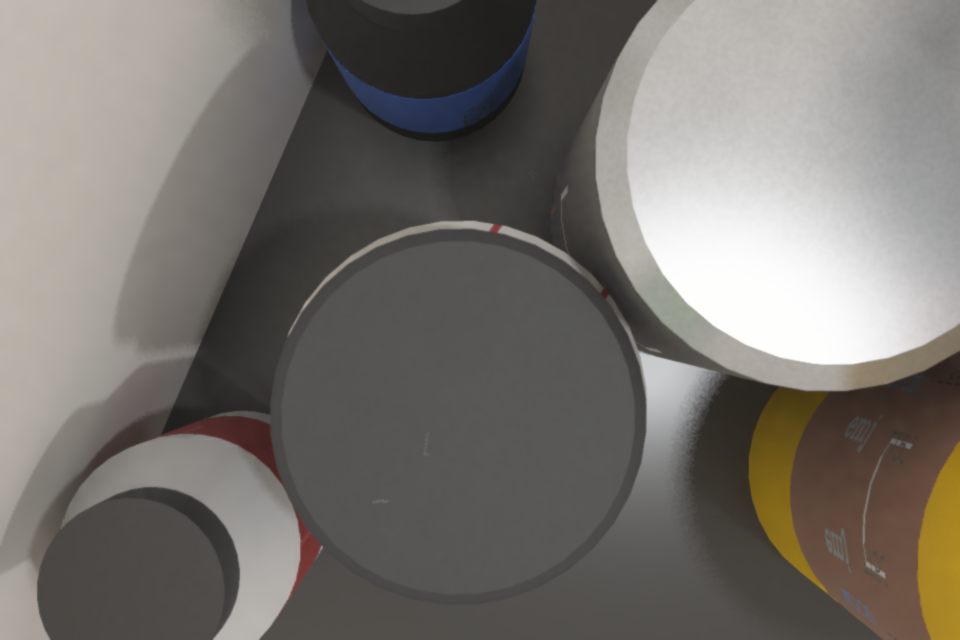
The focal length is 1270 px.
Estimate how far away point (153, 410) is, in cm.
27.9
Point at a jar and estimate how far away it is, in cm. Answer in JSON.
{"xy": [459, 413], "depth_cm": 18.6}
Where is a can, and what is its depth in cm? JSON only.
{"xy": [777, 188], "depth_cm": 17.5}
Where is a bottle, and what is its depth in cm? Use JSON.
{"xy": [178, 540], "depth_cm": 20.2}
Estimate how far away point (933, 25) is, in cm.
17.5
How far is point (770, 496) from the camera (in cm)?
27.6
